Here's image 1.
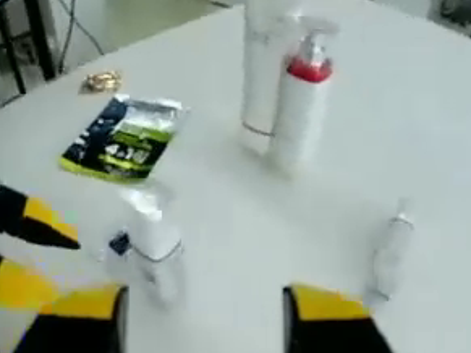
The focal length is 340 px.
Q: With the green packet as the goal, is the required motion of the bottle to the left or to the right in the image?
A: Left
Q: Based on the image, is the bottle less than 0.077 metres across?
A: Yes
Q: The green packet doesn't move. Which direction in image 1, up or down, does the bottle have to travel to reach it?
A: Down
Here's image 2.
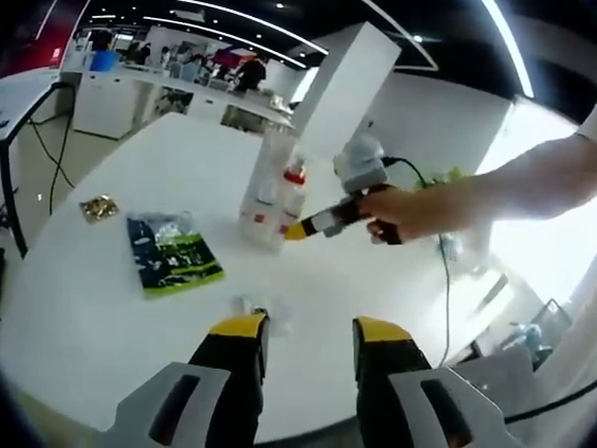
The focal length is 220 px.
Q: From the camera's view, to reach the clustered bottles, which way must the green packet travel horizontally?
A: Right
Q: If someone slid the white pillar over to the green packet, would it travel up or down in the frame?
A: Down
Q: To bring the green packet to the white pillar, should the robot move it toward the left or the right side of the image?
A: Right
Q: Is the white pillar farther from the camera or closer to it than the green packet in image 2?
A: Farther
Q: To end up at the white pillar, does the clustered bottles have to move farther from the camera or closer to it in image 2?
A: Farther
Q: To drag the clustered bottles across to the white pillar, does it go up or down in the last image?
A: Up
